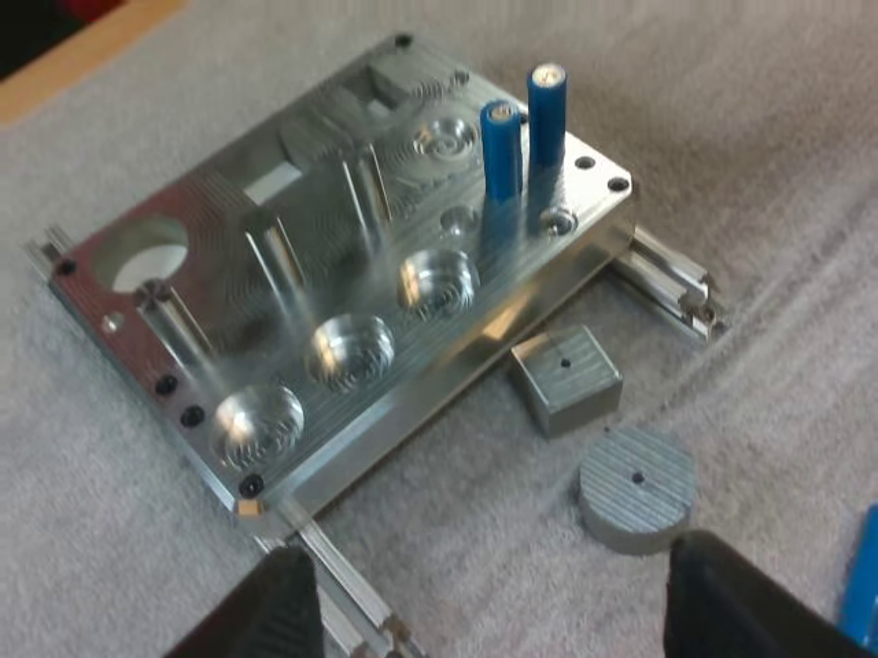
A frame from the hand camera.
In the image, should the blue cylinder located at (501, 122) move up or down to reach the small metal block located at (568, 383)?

down

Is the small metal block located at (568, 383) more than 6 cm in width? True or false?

false

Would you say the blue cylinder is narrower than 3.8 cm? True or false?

true

